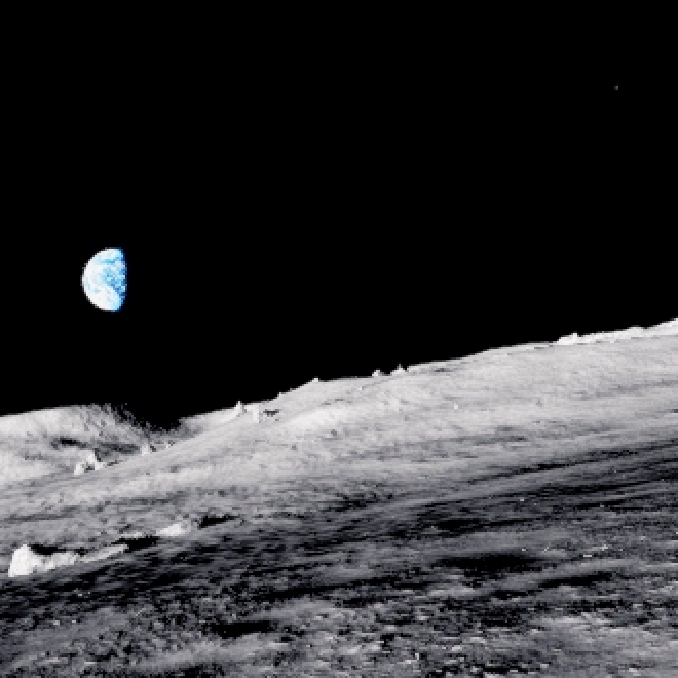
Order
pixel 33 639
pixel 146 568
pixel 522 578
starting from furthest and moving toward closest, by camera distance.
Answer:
pixel 146 568 > pixel 33 639 > pixel 522 578

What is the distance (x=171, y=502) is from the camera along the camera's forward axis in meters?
50.0

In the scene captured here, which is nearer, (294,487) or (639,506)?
(639,506)

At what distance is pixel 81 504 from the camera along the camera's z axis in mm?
63658

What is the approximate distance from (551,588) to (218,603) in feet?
11.2

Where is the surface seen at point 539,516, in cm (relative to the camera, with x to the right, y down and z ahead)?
(239, 213, 736)

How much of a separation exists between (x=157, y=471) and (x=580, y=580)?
258 feet

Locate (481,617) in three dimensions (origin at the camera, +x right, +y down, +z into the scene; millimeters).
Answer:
(768, 1519, 3299)

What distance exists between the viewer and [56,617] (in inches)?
294

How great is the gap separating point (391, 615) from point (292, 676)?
1.01 meters

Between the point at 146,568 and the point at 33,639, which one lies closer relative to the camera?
the point at 33,639

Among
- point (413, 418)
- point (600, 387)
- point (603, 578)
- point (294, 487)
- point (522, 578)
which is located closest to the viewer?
point (603, 578)

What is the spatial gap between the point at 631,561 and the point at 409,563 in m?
2.39

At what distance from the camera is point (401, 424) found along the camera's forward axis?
67.3 meters

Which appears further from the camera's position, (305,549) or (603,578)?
(305,549)

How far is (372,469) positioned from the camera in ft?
153

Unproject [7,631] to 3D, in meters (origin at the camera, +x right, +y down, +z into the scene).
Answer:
(-3.46, 3.13, 7.07)

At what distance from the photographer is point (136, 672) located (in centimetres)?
382

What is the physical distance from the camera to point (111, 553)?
26522 millimetres

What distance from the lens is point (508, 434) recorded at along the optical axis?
50.2m

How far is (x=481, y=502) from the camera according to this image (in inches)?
485

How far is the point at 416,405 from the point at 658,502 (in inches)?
2671

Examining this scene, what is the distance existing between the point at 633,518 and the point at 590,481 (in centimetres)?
647
